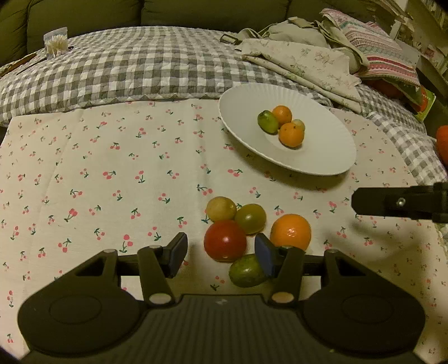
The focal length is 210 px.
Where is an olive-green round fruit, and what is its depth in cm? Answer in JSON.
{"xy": [250, 218], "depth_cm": 19.1}
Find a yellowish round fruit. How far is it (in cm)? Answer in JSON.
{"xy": [221, 209], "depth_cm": 19.3}
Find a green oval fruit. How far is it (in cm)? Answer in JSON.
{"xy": [246, 271], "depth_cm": 15.8}
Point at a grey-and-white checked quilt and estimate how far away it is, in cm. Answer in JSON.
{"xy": [126, 73], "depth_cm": 29.1}
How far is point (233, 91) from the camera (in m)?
0.298
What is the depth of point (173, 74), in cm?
31.1
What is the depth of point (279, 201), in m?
0.230
